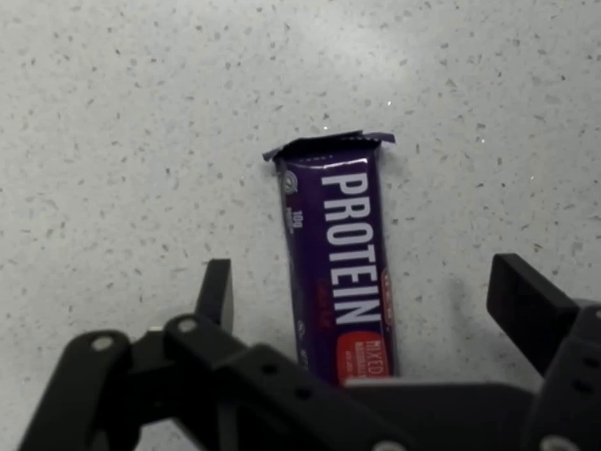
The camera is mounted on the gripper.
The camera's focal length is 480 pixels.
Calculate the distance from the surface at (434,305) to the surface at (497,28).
Close to 4.5 in.

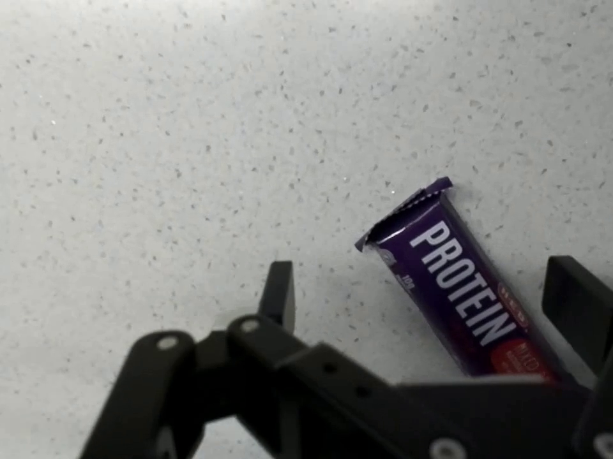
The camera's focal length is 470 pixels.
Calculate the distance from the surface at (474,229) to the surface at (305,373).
Close to 5.7 in.

